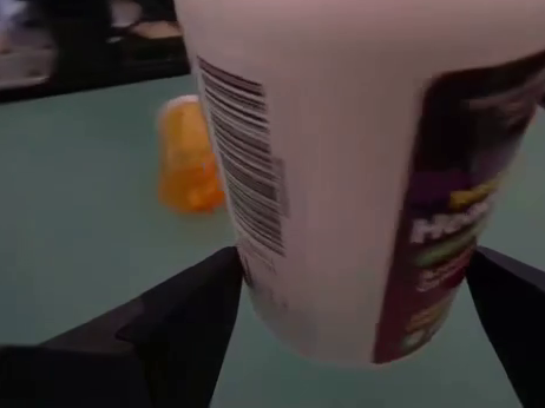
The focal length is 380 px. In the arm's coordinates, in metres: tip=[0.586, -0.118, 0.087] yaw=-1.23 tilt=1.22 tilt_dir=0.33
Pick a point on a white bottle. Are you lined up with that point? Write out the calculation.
White bottle: pixel (372, 79)
Where the gripper would land if lowered vertically: (344, 389)
Error right in the image ≈ -0.004 m
Error up in the image ≈ -0.025 m (measured in the arm's xy plane; from this camera angle, the point appears above the landing spot)
Image right, in the arm's axes = (cos(yaw), sin(yaw)) = (cos(-1.23), sin(-1.23)) = (0.334, -0.942)
Image up, in the arm's axes = (-sin(yaw), cos(yaw)) = (0.942, 0.334)
Move = error right * image right + error up * image up = -0.004 * (0.334, -0.942) + (-0.025) * (0.942, 0.334) = (-0.025, -0.005) m
Target = tip + move = (0.586, -0.118) + (-0.025, -0.005) = (0.561, -0.123) m
Distance to move = sqrt((-0.025)^2 + (-0.005)^2) = 0.025 m
Lined up (within 0.02 m)? 0.025 >= 0.02, so no
